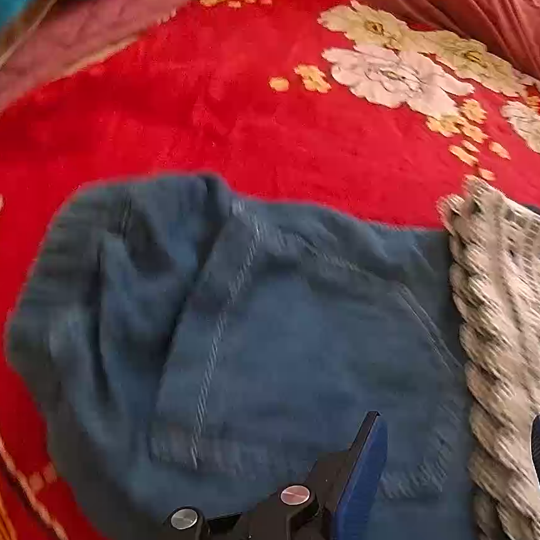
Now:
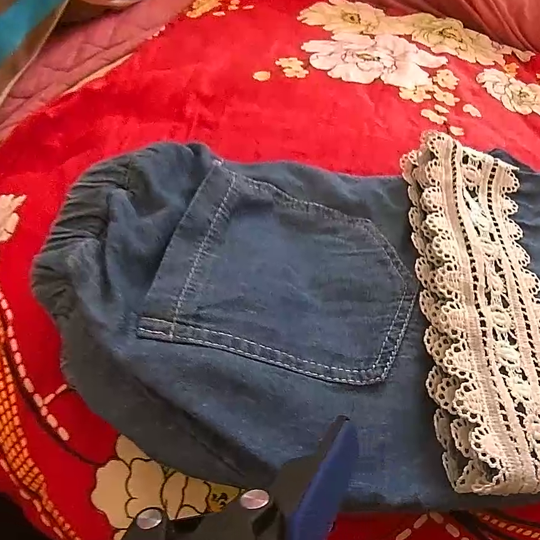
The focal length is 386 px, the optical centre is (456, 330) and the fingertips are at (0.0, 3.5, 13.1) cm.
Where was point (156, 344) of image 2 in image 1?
[175, 478]
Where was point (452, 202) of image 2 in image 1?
[496, 266]
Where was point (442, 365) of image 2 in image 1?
[493, 452]
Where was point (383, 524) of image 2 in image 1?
out of view
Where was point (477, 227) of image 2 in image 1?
[520, 295]
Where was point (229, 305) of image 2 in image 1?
[259, 410]
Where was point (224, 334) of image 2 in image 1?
[258, 453]
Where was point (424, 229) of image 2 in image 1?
[469, 294]
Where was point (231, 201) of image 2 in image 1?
[254, 261]
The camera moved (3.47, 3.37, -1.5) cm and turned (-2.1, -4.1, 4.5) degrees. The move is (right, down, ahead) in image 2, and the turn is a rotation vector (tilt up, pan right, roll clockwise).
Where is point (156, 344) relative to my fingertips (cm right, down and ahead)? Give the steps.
Match in image 1: (175, 478)
Lens distortion: too large to triangulate
Depth by eye ~ 9.6 cm
Right of the camera ~ -9.6 cm
Down from the camera ~ 0.5 cm
Offset = (right, down, depth) - fingertips = (-9.6, 0.5, 9.6) - (0.0, 3.5, 13.1) = (-9.6, -3.0, -3.5) cm
Would closing now pinch that exact spot? no
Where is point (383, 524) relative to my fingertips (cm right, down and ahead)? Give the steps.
Match in image 1: out of view, so can't triangulate
Depth by eye ~ 13.7 cm
Right of the camera ~ -2.9 cm
Down from the camera ~ 7.6 cm
Offset = (right, down, depth) - fingertips = (-2.9, 7.6, 13.7) - (0.0, 3.5, 13.1) = (-2.9, 4.1, 0.6) cm
Would closing now pinch that exact spot? no
